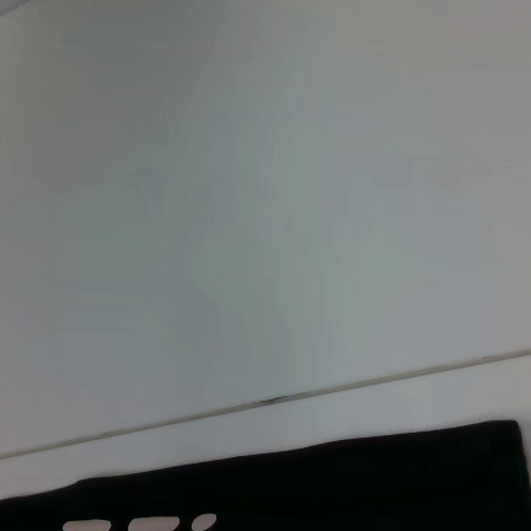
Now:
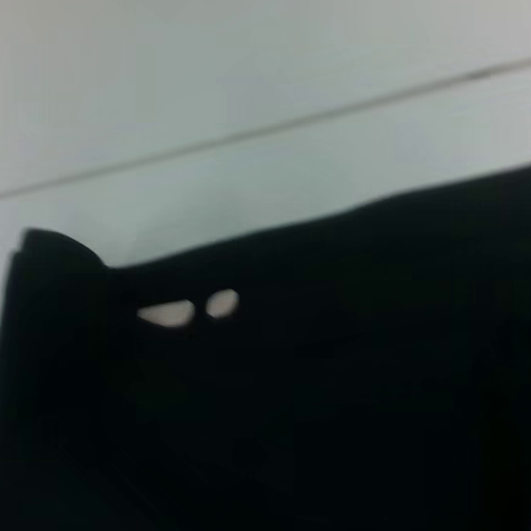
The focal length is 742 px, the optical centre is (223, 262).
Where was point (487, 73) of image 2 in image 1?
[284, 401]
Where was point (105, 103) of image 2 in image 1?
[12, 392]
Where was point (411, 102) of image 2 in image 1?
[235, 420]
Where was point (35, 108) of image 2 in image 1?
out of view
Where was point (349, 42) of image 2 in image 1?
[195, 360]
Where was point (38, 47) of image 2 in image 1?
out of view
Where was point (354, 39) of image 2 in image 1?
[198, 359]
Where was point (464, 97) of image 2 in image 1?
[269, 421]
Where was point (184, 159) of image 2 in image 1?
[74, 452]
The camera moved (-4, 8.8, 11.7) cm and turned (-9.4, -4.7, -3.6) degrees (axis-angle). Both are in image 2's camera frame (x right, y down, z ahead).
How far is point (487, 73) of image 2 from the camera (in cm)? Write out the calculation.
Same point in image 1: (284, 401)
Lens distortion: small
Without the rotation = (284, 401) rotated by (9.4, 4.7, 3.6) degrees = (339, 284)
Parallax in y = 284 - 73 = 211 px
Pixels from centre = 284 - 262 = 22 px
Depth = (focal length * move down - pixels from centre * move ahead) / parallax = (742 * 8.8 - 22 * 11.7) / 211 = (6529.6 - 257.4) / 211 = 6272.2 / 211 = 29.7 cm
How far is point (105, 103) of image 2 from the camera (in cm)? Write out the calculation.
Same point in image 1: (12, 392)
Lens distortion: small
Without the rotation = (12, 392) rotated by (9.4, 4.7, 3.6) degrees = (75, 257)
Parallax in y = 257 - 103 = 154 px
Pixels from centre = 257 - 262 = -5 px
Depth = (focal length * move down - pixels from centre * move ahead) / parallax = (742 * 8.8 - (-5) * 11.7) / 154 = (6529.6 - (-58.5)) / 154 = 6588.1 / 154 = 42.8 cm
